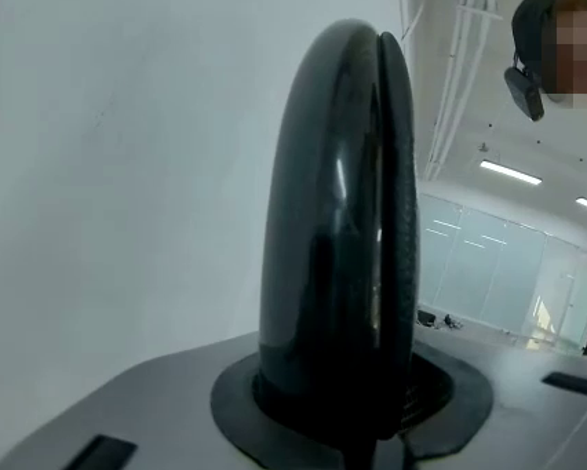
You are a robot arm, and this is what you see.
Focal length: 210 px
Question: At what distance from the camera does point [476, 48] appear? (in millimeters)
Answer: 904 millimeters

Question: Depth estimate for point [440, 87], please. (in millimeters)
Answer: 2078 millimeters

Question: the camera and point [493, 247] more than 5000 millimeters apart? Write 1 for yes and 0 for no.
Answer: 0

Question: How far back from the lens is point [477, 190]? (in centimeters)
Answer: 317.0 centimeters

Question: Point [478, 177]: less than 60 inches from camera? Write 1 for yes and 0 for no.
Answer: 0

